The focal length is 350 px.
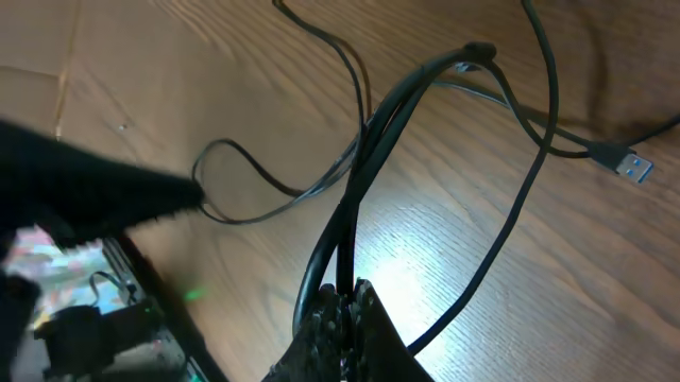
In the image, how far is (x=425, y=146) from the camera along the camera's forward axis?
0.988 ft

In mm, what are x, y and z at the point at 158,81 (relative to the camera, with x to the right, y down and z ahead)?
(-280, -171, 539)

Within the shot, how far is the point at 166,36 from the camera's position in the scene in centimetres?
52.1

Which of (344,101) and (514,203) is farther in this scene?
(344,101)

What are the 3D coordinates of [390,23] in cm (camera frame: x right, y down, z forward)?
(4.9, -15.1, 31.3)

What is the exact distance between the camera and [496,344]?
0.276 metres

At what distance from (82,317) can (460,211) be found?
49.6 centimetres

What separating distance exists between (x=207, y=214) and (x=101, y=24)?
463 millimetres

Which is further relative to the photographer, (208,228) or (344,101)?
(208,228)

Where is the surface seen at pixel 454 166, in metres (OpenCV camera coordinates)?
(0.098, -0.020, 0.288)

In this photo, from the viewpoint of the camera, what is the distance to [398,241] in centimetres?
32.0

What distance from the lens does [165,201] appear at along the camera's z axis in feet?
0.443

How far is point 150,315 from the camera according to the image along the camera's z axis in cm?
52.1

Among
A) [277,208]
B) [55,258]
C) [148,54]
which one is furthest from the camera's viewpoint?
[55,258]

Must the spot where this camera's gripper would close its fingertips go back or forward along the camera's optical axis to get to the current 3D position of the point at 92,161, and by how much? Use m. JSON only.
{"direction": "forward", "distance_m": 0.025}

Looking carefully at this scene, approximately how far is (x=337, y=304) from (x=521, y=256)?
0.233 metres

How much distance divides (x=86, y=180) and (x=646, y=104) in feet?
1.001

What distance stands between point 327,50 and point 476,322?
0.291 metres

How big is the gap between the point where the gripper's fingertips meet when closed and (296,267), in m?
0.307

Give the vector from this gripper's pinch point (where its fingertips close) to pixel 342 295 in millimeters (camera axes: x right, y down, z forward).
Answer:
(2, -9, -11)

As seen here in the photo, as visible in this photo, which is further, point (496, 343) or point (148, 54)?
point (148, 54)

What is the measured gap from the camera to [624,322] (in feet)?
0.752

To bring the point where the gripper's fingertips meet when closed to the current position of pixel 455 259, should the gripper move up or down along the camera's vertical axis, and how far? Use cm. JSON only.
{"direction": "down", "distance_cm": 2.4}

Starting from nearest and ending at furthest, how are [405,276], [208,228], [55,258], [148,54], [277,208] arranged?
[405,276] < [277,208] < [208,228] < [148,54] < [55,258]

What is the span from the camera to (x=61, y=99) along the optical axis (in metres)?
0.776

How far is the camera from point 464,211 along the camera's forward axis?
11.20 inches

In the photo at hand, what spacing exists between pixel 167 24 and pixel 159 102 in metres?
0.116
